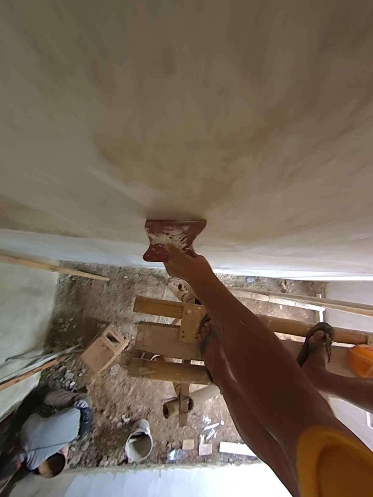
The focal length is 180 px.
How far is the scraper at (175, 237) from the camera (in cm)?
47.7
